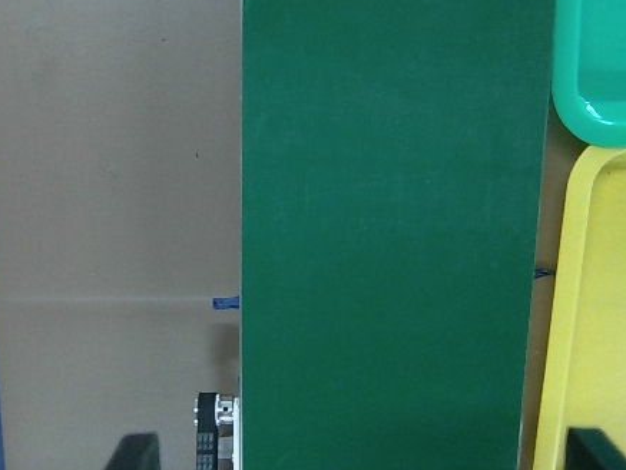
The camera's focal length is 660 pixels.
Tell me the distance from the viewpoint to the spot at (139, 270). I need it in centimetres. 40.1 centimetres
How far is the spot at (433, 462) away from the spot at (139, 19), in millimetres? 291 millimetres
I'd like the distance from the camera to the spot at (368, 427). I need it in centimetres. 35.2 centimetres
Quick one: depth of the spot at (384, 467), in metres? 0.358 metres
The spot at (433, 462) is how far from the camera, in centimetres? 35.9 centimetres
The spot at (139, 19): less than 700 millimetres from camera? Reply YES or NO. YES
